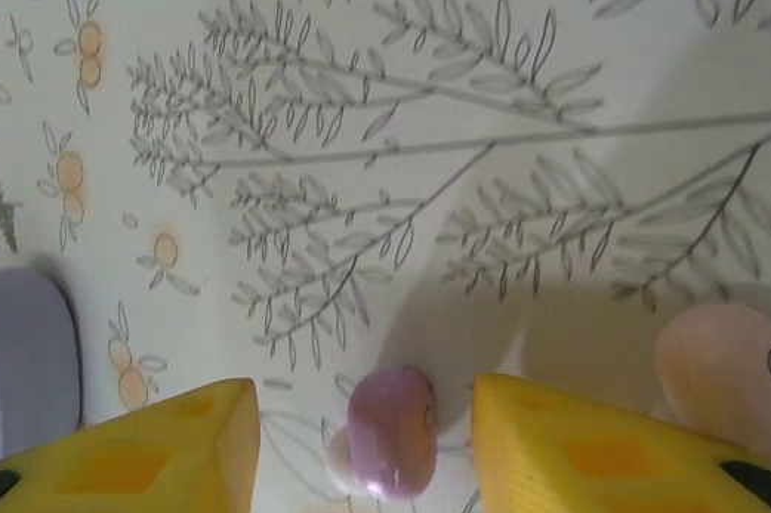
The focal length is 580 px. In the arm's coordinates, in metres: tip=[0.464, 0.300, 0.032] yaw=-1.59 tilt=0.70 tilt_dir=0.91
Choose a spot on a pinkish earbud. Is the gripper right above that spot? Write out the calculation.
Pinkish earbud: pixel (740, 386)
Spot straight below the gripper: (378, 397)
Error right in the image ≈ 0.051 m
Error up in the image ≈ 0.011 m
Image right, in the arm's axes = (cos(yaw), sin(yaw)) = (cos(-1.59), sin(-1.59)) = (-0.019, -1.000)
Image up, in the arm's axes = (-sin(yaw), cos(yaw)) = (1.000, -0.019)
Move = error right × image right + error up × image up = 0.051 × (-0.019, -1.000) + 0.011 × (1.000, -0.019) = (0.010, -0.051) m
Target = tip + move = (0.464, 0.300) + (0.010, -0.051) = (0.474, 0.249) m
Distance to move = √(0.010² + (-0.051)²) = 0.052 m
Lined up (within 0.02 m)? 0.052 ≥ 0.02, so no
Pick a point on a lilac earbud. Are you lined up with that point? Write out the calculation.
Lilac earbud: pixel (392, 430)
Spot straight below the gripper: (378, 397)
Error right in the image ≈ 0.003 m
Error up in the image ≈ -0.005 m
Image right, in the arm's axes = (cos(yaw), sin(yaw)) = (cos(-1.59), sin(-1.59)) = (-0.019, -1.000)
Image up, in the arm's axes = (-sin(yaw), cos(yaw)) = (1.000, -0.019)
Move = error right × image right + error up × image up = 0.003 × (-0.019, -1.000) + (-0.005) × (1.000, -0.019) = (-0.005, -0.003) m
Target = tip + move = (0.464, 0.300) + (-0.005, -0.003) = (0.459, 0.297) m
Distance to move = √((-0.005)² + (-0.003)²) = 0.006 m
Lined up (within 0.02 m)? 0.006 < 0.02, so yes
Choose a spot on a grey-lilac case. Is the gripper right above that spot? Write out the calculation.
Grey-lilac case: pixel (3, 357)
Spot straight below the gripper: (378, 397)
Error right in the image ≈ -0.103 m
Error up in the image ≈ -0.008 m, after correcting for the viewing angle (in raw pixels, the point is above the landing spot)
Image right, in the arm's axes = (cos(yaw), sin(yaw)) = (cos(-1.59), sin(-1.59)) = (-0.019, -1.000)
Image up, in the arm's axes = (-sin(yaw), cos(yaw)) = (1.000, -0.019)
Move = error right × image right + error up × image up = -0.103 × (-0.019, -1.000) + (-0.008) × (1.000, -0.019) = (-0.006, 0.103) m
Target = tip + move = (0.464, 0.300) + (-0.006, 0.103) = (0.458, 0.403) m
Distance to move = √((-0.006)² + 0.103²) = 0.103 m
Lined up (within 0.02 m)? 0.103 ≥ 0.02, so no
